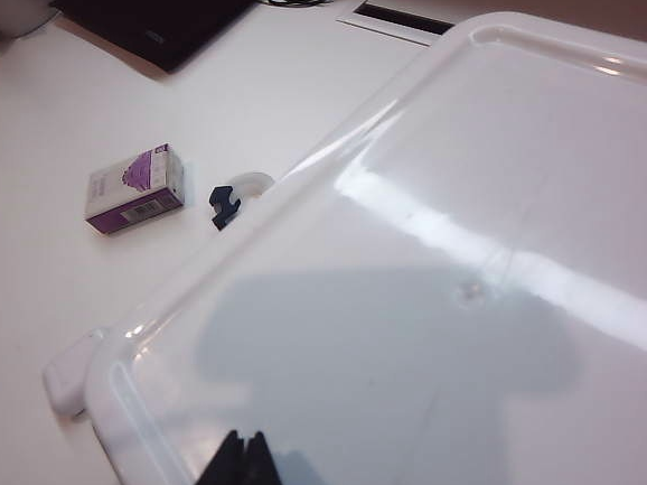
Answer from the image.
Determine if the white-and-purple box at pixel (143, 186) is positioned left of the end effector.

Yes

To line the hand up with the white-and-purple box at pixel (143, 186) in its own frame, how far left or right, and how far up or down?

Left 11.4 centimeters, down 7.9 centimeters

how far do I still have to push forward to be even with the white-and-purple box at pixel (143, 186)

About 29.8 centimeters

